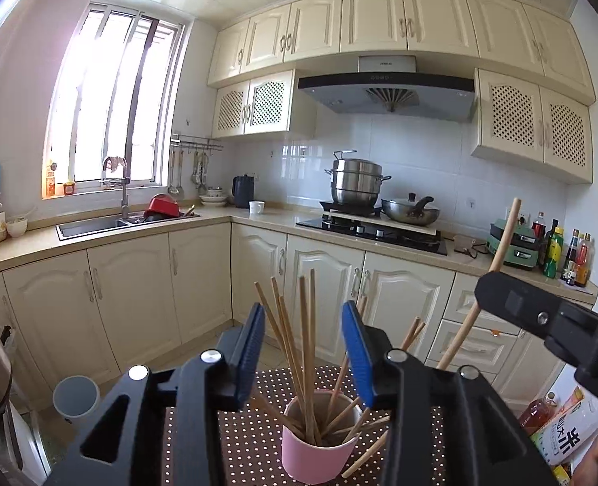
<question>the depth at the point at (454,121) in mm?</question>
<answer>1177 millimetres.</answer>
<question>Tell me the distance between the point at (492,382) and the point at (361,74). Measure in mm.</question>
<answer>1624 millimetres.</answer>
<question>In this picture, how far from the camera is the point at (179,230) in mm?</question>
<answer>1141 millimetres.</answer>
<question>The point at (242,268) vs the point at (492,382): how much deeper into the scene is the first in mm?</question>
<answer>684 millimetres.</answer>
